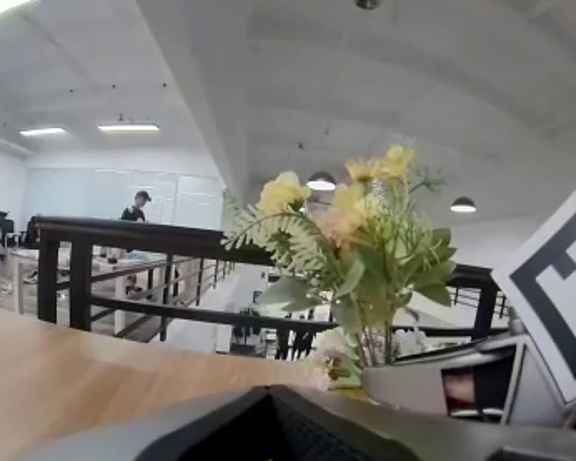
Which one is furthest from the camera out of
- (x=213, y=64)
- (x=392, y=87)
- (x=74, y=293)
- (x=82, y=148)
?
(x=82, y=148)

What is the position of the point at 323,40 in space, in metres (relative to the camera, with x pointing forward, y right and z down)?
(2.680, 0.464, -2.244)

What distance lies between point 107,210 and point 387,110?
521.0 cm

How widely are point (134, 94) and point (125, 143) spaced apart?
1026mm

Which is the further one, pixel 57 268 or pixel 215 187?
pixel 215 187

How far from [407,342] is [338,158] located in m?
5.74

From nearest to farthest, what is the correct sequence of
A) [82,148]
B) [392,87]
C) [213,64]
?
[213,64] → [392,87] → [82,148]

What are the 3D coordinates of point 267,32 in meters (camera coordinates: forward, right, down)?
(2.617, -0.182, -2.342)

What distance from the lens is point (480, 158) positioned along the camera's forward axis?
4.58m

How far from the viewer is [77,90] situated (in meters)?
3.38

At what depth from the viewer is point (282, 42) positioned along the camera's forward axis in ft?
9.08

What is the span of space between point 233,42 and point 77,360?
281.6 centimetres

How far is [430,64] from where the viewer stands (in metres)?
2.71

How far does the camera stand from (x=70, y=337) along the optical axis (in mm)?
400

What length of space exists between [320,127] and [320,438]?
503.6 cm

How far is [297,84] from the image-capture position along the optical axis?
11.612 ft

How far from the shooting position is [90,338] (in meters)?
0.42

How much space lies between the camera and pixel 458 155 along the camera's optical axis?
185.14 inches

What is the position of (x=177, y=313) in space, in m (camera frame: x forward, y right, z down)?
(0.663, -0.323, 0.241)

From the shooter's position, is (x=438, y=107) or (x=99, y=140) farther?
(x=99, y=140)

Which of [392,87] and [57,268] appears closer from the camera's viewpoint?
[57,268]

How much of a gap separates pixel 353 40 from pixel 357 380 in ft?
11.14

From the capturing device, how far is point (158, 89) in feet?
12.15
